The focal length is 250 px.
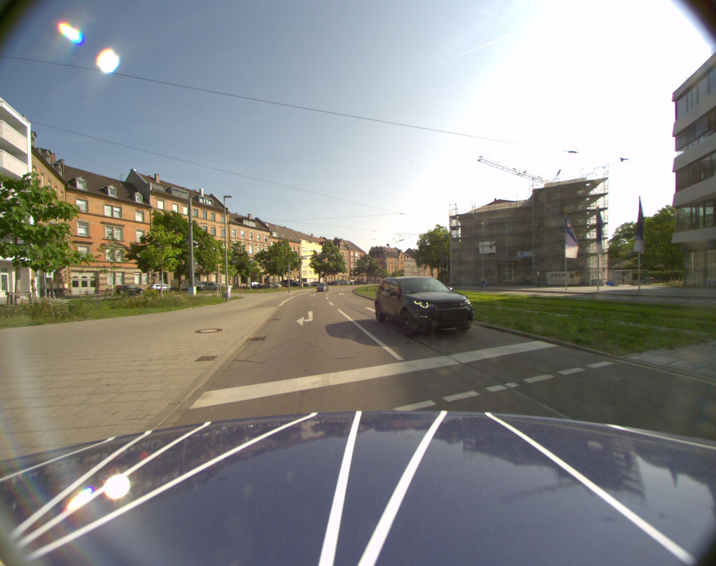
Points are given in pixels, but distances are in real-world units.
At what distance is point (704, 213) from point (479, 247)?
22286 mm

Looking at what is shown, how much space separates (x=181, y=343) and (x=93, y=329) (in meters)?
4.65

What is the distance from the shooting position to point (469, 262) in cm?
4459

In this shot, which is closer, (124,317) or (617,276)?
(124,317)

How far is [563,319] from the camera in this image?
909 centimetres

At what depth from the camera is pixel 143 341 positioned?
23.5 feet

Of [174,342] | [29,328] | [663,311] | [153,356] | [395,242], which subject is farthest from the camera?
[395,242]

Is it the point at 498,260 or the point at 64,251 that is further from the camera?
the point at 498,260

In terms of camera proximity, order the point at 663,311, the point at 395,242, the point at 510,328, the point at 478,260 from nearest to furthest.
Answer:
1. the point at 510,328
2. the point at 663,311
3. the point at 395,242
4. the point at 478,260

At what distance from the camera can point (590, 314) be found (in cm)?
996

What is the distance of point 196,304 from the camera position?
686 inches

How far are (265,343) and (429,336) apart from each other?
4.72 meters

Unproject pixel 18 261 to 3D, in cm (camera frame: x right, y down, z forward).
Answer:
(-1257, -89, 926)

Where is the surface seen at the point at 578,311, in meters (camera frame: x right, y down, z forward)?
(9.51, 1.12, 10.90)

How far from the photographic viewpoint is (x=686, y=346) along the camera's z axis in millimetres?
5420

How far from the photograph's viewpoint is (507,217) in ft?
137

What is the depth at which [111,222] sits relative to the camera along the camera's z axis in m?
41.1

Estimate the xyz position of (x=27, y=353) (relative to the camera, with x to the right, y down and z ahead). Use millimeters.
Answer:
(-7701, 1565, 5832)

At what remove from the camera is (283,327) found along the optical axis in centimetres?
988

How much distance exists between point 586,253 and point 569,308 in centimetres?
3382

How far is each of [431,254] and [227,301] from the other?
190ft

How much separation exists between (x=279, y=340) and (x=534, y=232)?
42640 millimetres

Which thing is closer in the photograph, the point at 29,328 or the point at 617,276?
the point at 29,328
